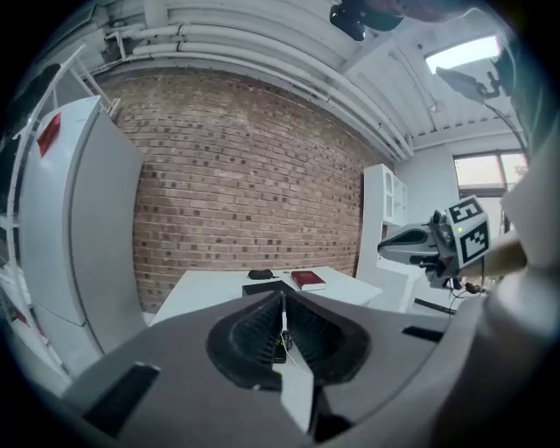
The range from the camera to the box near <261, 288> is 53.7 centimetres.
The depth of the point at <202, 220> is 82.6 centimetres.
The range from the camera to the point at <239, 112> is 87.4 centimetres.
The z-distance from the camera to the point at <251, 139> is 93.4 centimetres.
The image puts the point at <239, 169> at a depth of 91.4 centimetres.
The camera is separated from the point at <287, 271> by 102.9 centimetres.
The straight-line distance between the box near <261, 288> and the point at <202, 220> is 61.6 centimetres.
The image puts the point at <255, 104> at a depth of 92.3 centimetres.
